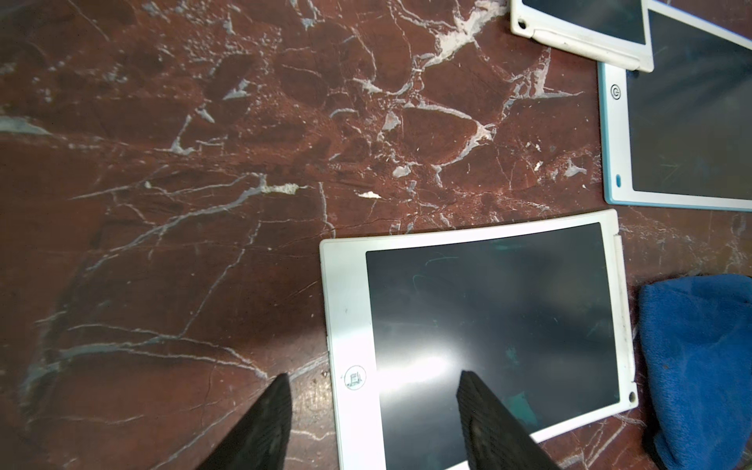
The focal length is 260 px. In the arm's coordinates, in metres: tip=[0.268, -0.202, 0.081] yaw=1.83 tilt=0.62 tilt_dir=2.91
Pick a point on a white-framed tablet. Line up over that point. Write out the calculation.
White-framed tablet: at (502, 302)
Spot straight below the gripper: (339, 331)
Error right in the image ≈ 0.119 m
Error up in the image ≈ 0.010 m
Image right, in the arm's axes = (cos(yaw), sin(yaw)) = (cos(1.83), sin(1.83)) = (-0.256, 0.967)
Image up, in the arm's axes = (-sin(yaw), cos(yaw)) = (-0.967, -0.256)
Move = error right · image right + error up · image up = 0.119 · (-0.256, 0.967) + 0.010 · (-0.967, -0.256) = (-0.040, 0.113) m
New position = tip + move = (0.268, -0.202) + (-0.040, 0.113) = (0.228, -0.089) m
Distance to move = √((-0.040)² + 0.113²) = 0.120 m
Already lined up (within 0.02 m)? 0.120 ≥ 0.02, so no
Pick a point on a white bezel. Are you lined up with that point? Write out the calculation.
White bezel: at (343, 253)
Spot straight below the gripper: (339, 331)
Error right in the image ≈ 0.002 m
Error up in the image ≈ 0.044 m
Image right, in the arm's axes = (cos(yaw), sin(yaw)) = (cos(1.83), sin(1.83)) = (-0.256, 0.967)
Image up, in the arm's axes = (-sin(yaw), cos(yaw)) = (-0.967, -0.256)
Move = error right · image right + error up · image up = 0.002 · (-0.256, 0.967) + 0.044 · (-0.967, -0.256) = (-0.043, -0.009) m
New position = tip + move = (0.268, -0.202) + (-0.043, -0.009) = (0.225, -0.211) m
Distance to move = √((-0.043)² + (-0.009)²) = 0.044 m
Lined up (within 0.02 m)? 0.044 ≥ 0.02, so no
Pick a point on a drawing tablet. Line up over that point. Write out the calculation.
Drawing tablet: at (601, 30)
Spot straight below the gripper: (339, 331)
Error right in the image ≈ 0.223 m
Error up in the image ≈ 0.221 m
Image right, in the arm's axes = (cos(yaw), sin(yaw)) = (cos(1.83), sin(1.83)) = (-0.256, 0.967)
Image up, in the arm's axes = (-sin(yaw), cos(yaw)) = (-0.967, -0.256)
Move = error right · image right + error up · image up = 0.223 · (-0.256, 0.967) + 0.221 · (-0.967, -0.256) = (-0.271, 0.159) m
New position = tip + move = (0.268, -0.202) + (-0.271, 0.159) = (-0.003, -0.043) m
Distance to move = √((-0.271)² + 0.159²) = 0.314 m
Already lined up (within 0.02 m)? 0.314 ≥ 0.02, so no
